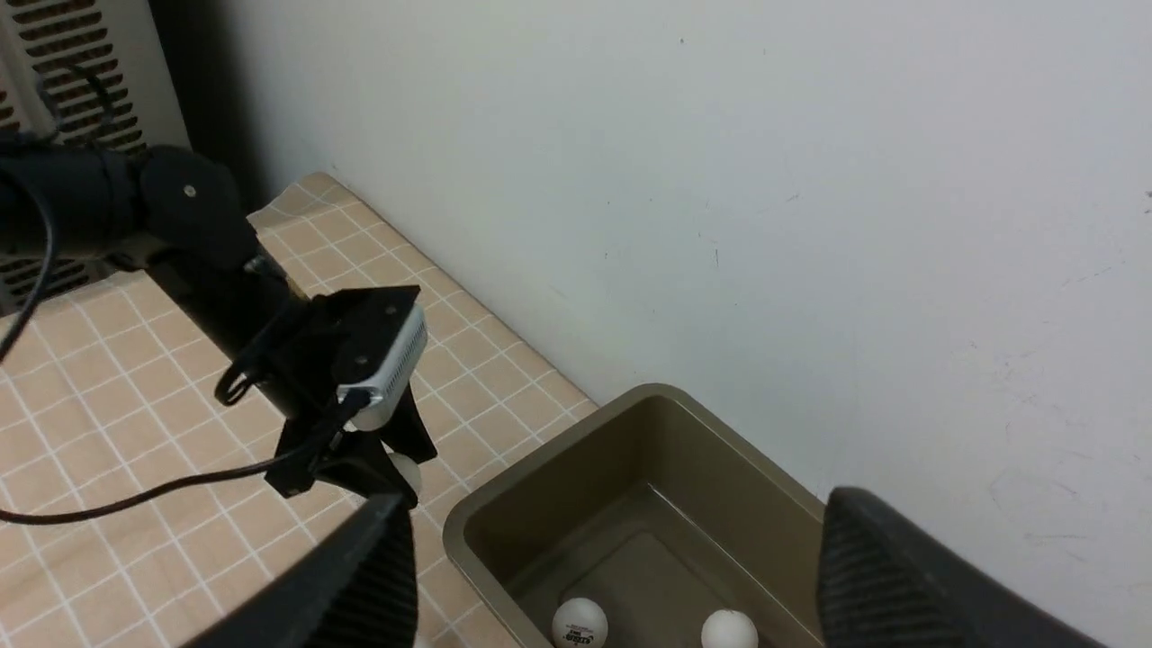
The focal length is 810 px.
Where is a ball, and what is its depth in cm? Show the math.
Pixel: (578, 622)
Edges: (552, 622), (607, 622)
Apparent span = 607 - 552 = 55 px
Physical span: about 3.9 cm
Depth = focal length * physical span / apparent span = 810 * 3.9 / 55 = 57.4 cm
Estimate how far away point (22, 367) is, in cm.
72.8
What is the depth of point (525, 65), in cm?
62.5
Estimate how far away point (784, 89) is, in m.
0.461
